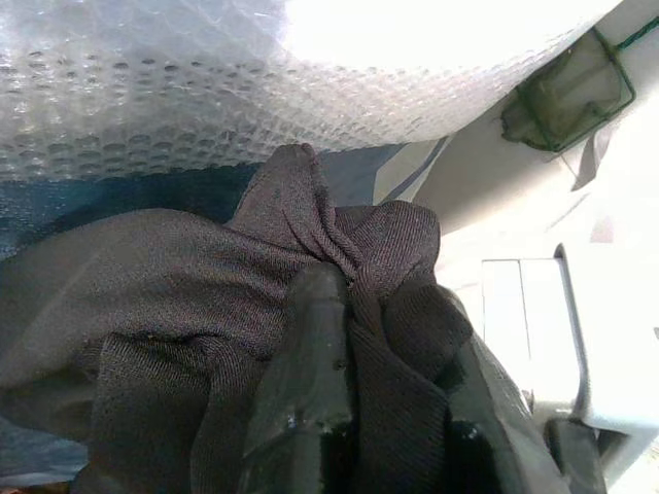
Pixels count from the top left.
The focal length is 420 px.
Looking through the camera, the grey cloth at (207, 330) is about 10 centimetres away.
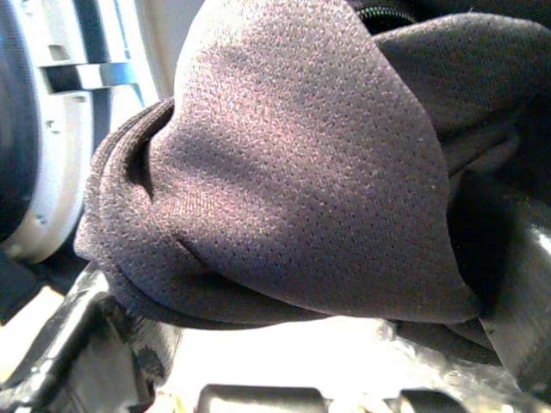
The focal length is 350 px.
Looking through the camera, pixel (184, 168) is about 6 centimetres away.
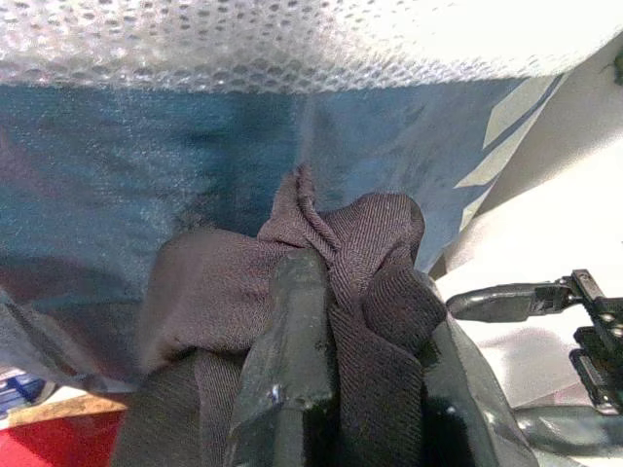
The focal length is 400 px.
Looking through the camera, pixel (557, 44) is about 25 centimetres away.
